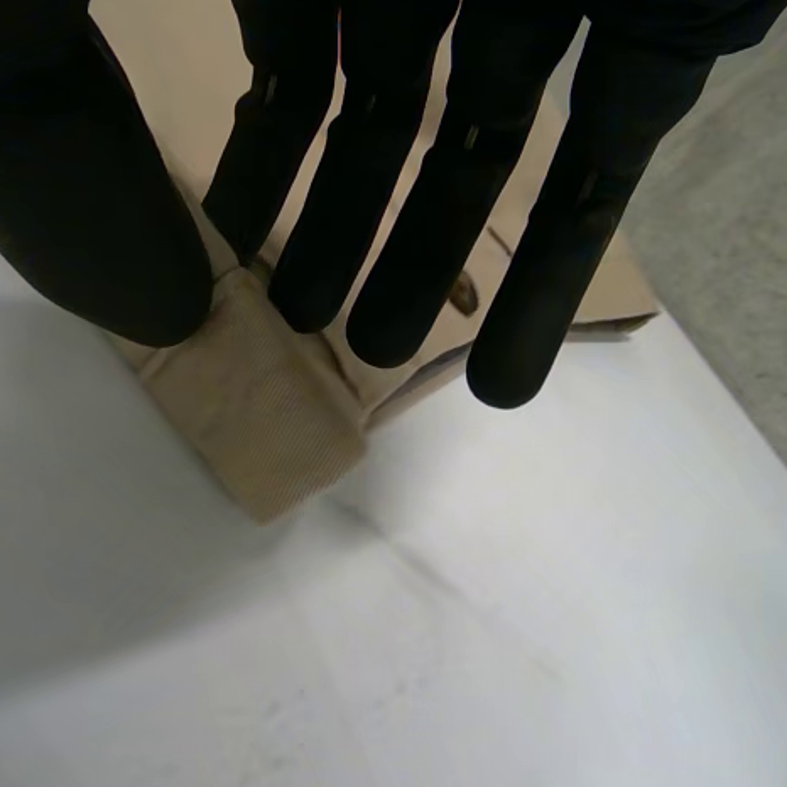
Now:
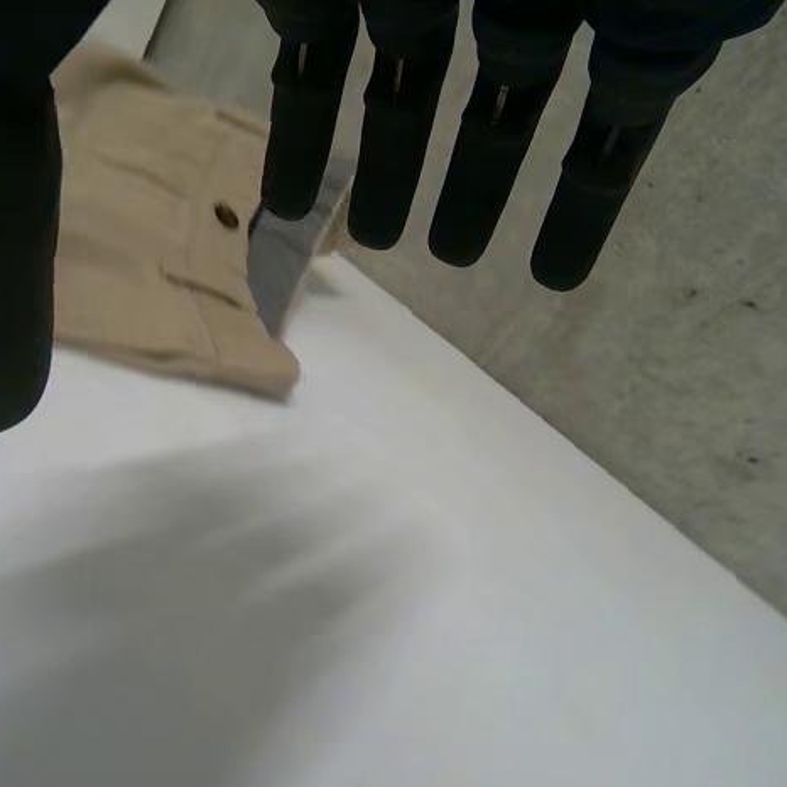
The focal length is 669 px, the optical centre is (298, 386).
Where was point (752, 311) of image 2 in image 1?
out of view
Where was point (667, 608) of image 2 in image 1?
[688, 418]
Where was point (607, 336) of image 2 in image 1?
[725, 194]
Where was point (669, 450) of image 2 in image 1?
[749, 317]
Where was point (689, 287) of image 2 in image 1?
out of view
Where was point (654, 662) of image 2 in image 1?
[656, 431]
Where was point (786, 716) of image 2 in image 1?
[761, 522]
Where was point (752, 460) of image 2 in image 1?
out of view
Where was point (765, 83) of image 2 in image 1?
out of view
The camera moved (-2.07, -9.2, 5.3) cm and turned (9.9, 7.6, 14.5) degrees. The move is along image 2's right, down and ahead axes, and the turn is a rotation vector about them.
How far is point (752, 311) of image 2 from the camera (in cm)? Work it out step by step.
In image 1: out of view, so can't triangulate
Estimated depth ≈ 49.7 cm
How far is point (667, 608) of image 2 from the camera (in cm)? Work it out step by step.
In image 1: (688, 418)
Lens distortion: small
With the camera's turn undone = (688, 418) rotated by (-9.9, -7.6, -14.5) degrees = (591, 445)
Parallax in y = 445 − 608 = -163 px
Pixels from centre = 445 − 386 = 59 px
Depth = (focal length × move down − pixels from centre × move ahead) ÷ parallax = (669 × (-9.2) − 59 × 5.3) ÷ (-163) = (-6154.8 − 312.7) ÷ (-163) = -6467.5 ÷ (-163) = 39.7 cm
